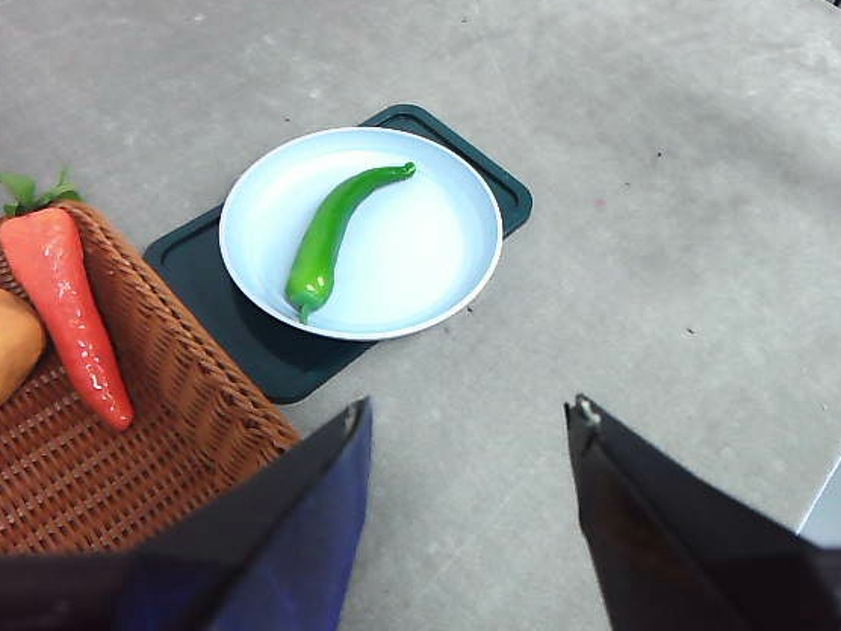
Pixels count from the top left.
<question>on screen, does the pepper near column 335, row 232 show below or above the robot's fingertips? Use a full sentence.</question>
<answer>In the image, the pepper near column 335, row 232 is above the robot's fingertips.</answer>
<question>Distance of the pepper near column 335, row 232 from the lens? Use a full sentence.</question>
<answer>The camera is separated from the pepper near column 335, row 232 by 489 mm.</answer>
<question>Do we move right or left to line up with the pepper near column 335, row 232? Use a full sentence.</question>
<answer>The pepper near column 335, row 232 is positioned to the gripper's left.</answer>
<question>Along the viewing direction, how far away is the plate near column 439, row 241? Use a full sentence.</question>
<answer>The plate near column 439, row 241 is at a depth of 527 mm.</answer>
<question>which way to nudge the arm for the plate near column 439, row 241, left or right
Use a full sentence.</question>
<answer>Relative to the end effector, the plate near column 439, row 241 falls on the left.</answer>
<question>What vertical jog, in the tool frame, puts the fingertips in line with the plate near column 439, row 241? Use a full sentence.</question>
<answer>The gripper's vertical error to the plate near column 439, row 241, expressed in its own frame, is 84 mm down.</answer>
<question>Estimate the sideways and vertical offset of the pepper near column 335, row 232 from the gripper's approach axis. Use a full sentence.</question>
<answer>The alignment correction needed for the pepper near column 335, row 232 in the end effector's frame is 98 mm to the left and 67 mm down.</answer>
